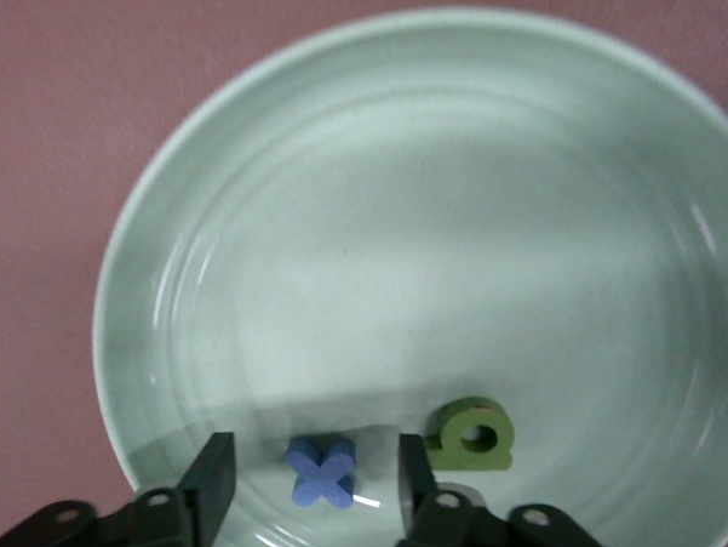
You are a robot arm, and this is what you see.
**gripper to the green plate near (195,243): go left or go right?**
It's left for the green plate near (195,243).

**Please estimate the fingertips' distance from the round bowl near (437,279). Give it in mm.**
The fingertips are 80 mm from the round bowl near (437,279).

